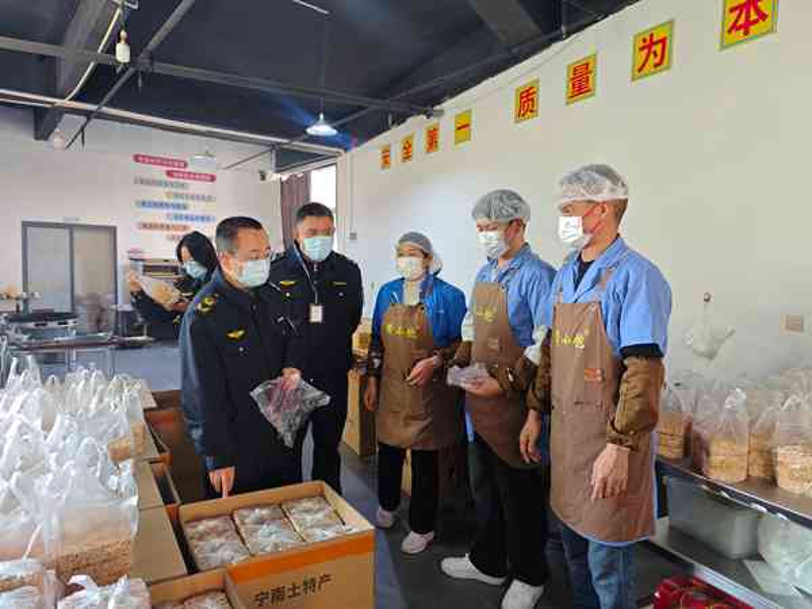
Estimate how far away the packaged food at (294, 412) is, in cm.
192.0
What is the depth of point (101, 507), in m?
1.223
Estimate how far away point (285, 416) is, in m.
1.855
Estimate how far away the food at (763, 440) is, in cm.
192.0
